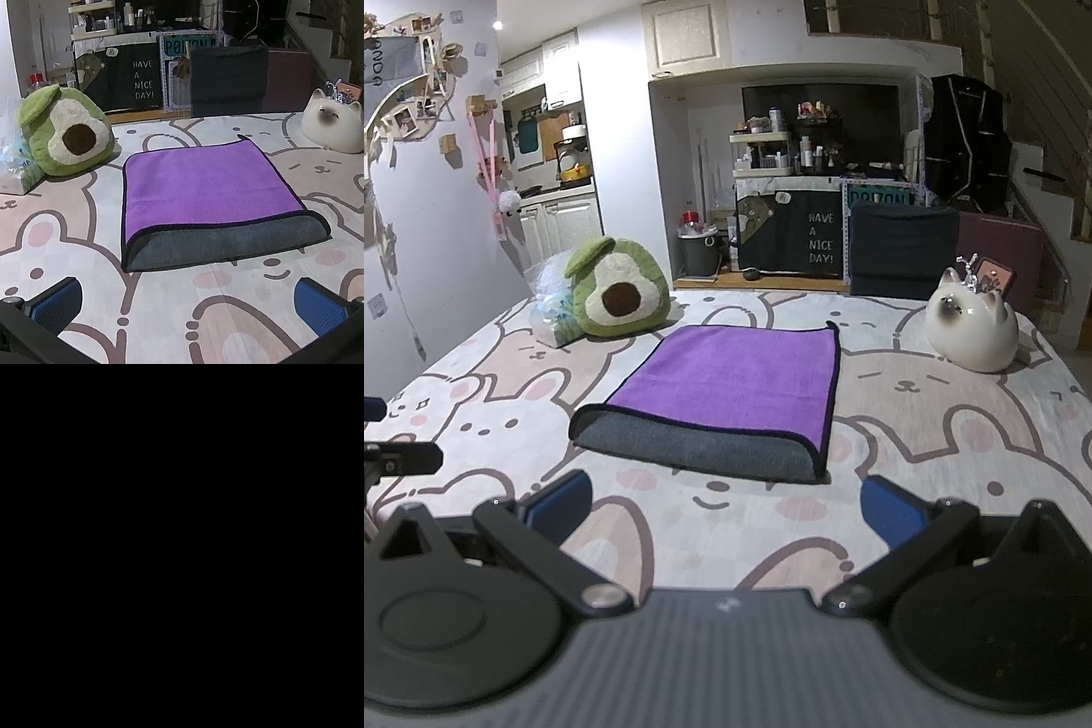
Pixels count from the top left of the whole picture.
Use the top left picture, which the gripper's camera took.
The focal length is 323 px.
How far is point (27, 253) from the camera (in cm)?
43.4
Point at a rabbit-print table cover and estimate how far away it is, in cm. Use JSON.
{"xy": [17, 234], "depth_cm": 46.9}
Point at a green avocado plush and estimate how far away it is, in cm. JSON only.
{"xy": [66, 131], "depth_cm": 57.6}
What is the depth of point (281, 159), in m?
0.65
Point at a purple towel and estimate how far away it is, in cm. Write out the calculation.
Pixel: (205, 189)
Endpoints: (121, 216), (293, 190)
Size in pixels = √((293 − 121)² + (216 − 190)²) = 174 px
Actual size ≈ 29.7 cm
Distance = focal length × actual size / size in pixels = 323 × 29.7 / 174 = 55.1 cm
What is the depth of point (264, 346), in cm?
31.5
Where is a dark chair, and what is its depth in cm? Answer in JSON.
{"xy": [228, 79], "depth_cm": 138.4}
